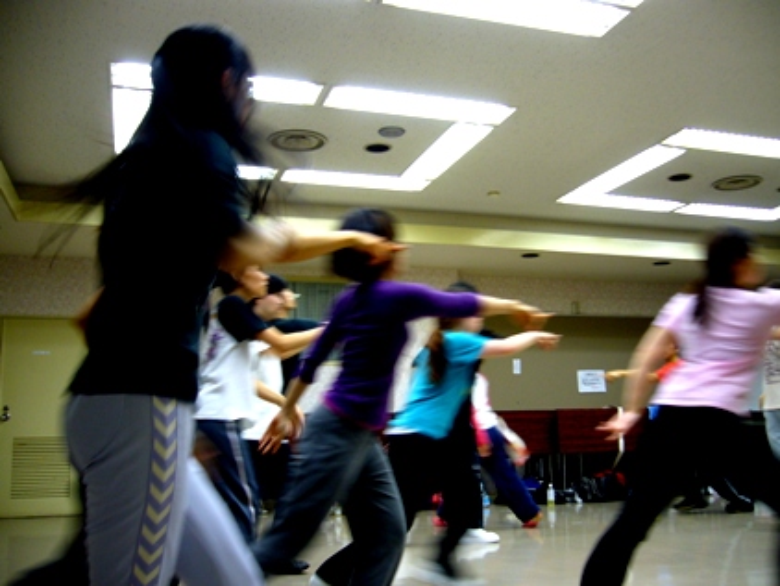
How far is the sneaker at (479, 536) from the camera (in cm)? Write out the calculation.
Edges: (463, 536), (500, 539)
True span parallel to the image plane ≈ 23.2 cm
Apparent span = √((500 − 463)² + (539 − 536)²) = 37 px
Focal length ≈ 790 px
Depth = focal length × true span / apparent span = 790 × 23.2 / 37 = 495.4 cm
